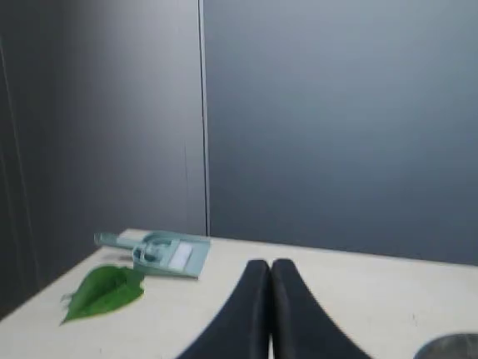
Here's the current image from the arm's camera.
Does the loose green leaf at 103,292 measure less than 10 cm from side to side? Yes.
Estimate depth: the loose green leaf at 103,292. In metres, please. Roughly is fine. Around 0.55 m.
